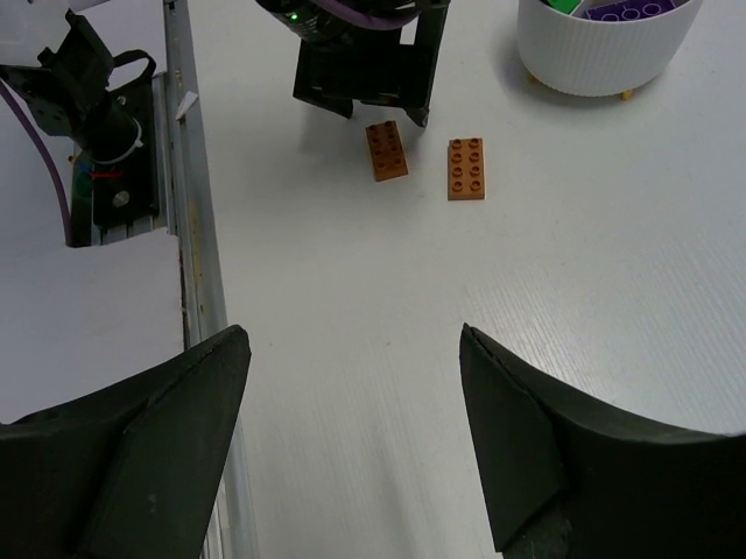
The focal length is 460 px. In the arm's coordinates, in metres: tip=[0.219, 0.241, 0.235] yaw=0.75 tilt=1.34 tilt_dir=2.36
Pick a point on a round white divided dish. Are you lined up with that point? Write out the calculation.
Round white divided dish: pixel (576, 55)
Where the gripper would land if lowered straight down: (410, 435)
Offset right in the picture ≈ 0.156 m
Offset up in the picture ≈ 0.296 m
Picture right, in the arm's axes = (cos(yaw), sin(yaw)) = (cos(0.75), sin(0.75)) = (0.732, 0.682)
Picture up, in the arm's axes = (-sin(yaw), cos(yaw)) = (-0.682, 0.732)
Move = offset right * picture right + offset up * picture up = 0.156 * (0.732, 0.682) + 0.296 * (-0.682, 0.732) = (-0.088, 0.323) m
New position = tip + move = (0.219, 0.241) + (-0.088, 0.323) = (0.131, 0.564) m
Distance to move = sqrt((-0.088)^2 + 0.323^2) = 0.335 m
Lined up (within 0.02 m)? 0.335 >= 0.02, so no
